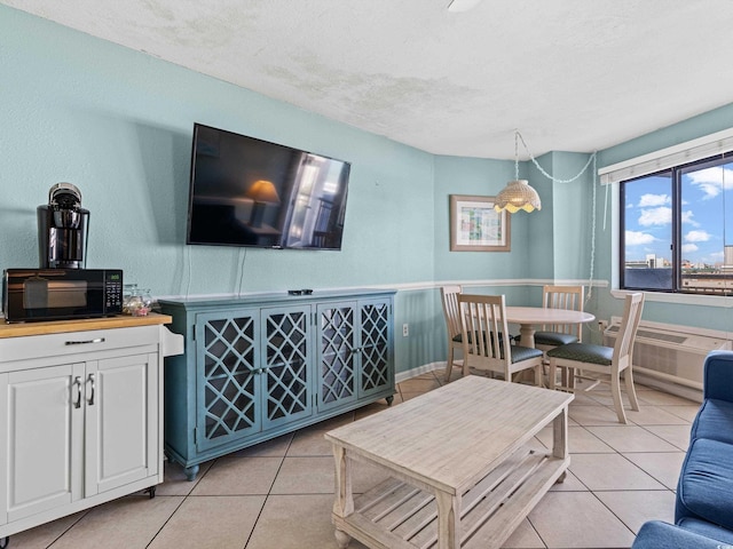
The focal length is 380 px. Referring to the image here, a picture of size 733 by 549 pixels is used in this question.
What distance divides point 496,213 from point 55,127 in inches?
154

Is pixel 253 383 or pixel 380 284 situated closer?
pixel 253 383

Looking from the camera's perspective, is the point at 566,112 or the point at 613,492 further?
the point at 566,112

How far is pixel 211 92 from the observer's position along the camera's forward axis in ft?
8.02

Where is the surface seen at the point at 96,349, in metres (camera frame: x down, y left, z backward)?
(0.33, 1.18, -1.65)

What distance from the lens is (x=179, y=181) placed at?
7.59 ft

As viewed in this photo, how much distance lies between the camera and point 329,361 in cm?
259

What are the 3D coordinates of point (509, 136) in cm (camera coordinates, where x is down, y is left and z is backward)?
(-132, -136, -360)

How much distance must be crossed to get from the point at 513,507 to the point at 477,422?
0.36 meters

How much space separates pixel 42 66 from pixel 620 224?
15.8 ft

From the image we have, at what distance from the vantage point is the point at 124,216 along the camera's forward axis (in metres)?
2.11

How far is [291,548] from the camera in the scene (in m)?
1.47

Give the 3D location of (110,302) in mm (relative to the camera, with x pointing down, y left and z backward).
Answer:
(132, 1207, -1774)

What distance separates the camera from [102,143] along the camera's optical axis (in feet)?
6.71

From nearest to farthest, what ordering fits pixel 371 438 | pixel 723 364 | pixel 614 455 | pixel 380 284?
pixel 371 438
pixel 723 364
pixel 614 455
pixel 380 284

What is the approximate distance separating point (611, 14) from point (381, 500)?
2542 mm

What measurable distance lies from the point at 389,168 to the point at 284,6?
1.93 metres

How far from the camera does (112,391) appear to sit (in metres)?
1.69

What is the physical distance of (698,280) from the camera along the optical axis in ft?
10.7

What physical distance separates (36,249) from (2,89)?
0.76 metres

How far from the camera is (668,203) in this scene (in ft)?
11.7

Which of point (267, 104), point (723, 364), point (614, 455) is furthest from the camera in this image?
point (267, 104)
